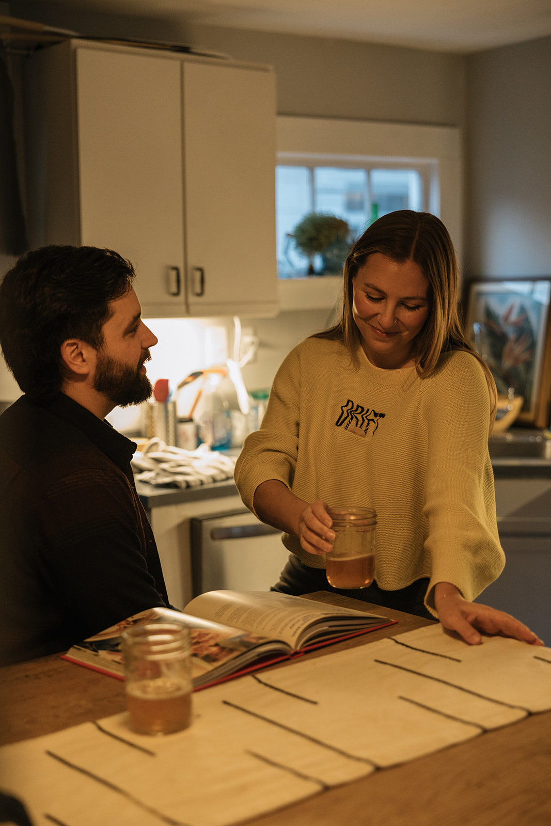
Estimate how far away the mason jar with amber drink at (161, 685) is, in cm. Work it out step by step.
Edges: (155, 623), (160, 733)
Real size ≈ 12.3 cm
Size in pixels = √((160 − 155)² + (733 − 623)²) = 110 px
Focal length ≈ 900 px
Distance = focal length × real size ÷ size in pixels = 900 × 12.3 ÷ 110 = 100.6 cm
